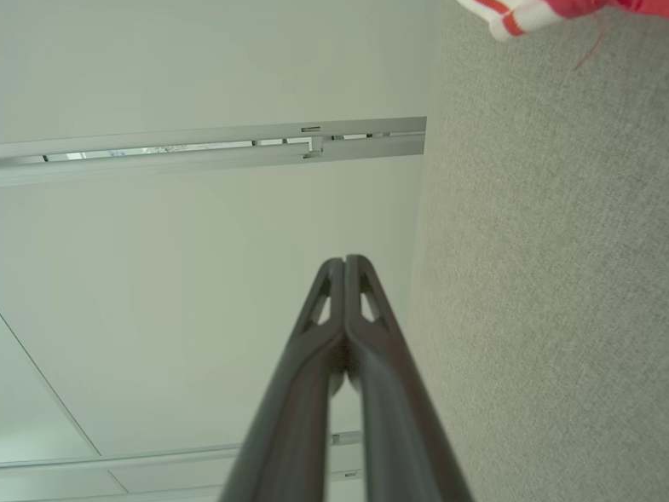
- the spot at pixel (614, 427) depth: 7.4 in
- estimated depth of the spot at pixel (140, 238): 34.2 in
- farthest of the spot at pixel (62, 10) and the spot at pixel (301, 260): the spot at pixel (301, 260)
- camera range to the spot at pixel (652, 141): 5.9 in
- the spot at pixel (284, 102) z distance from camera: 29.4 in
